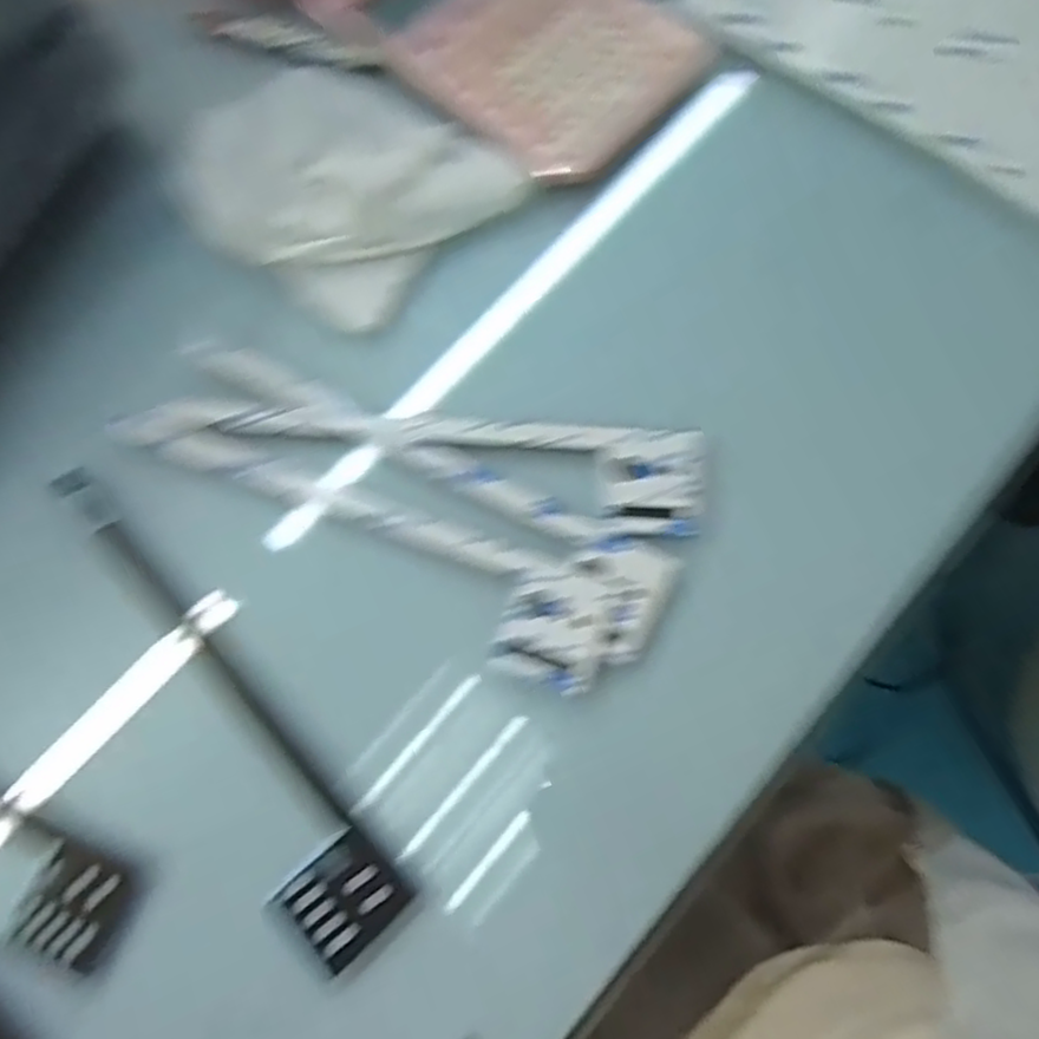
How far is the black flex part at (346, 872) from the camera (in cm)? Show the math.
Opposite edges: (51, 484), (389, 928)
Actual span ≈ 20.9 cm
Span in pixels = √((389 - 51)² + (928 - 484)²) = 558 px
Focal length ≈ 830 px
Depth = focal length × actual span / span in pixels = 830 × 20.9 / 558 = 31.1 cm
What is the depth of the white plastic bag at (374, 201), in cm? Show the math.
Opposite edges: (175, 169), (530, 192)
Actual span ≈ 16.3 cm
Span in pixels = √((530 - 175)² + (192 - 169)²) = 356 px
Depth = focal length × actual span / span in pixels = 830 × 16.3 / 356 = 38.0 cm
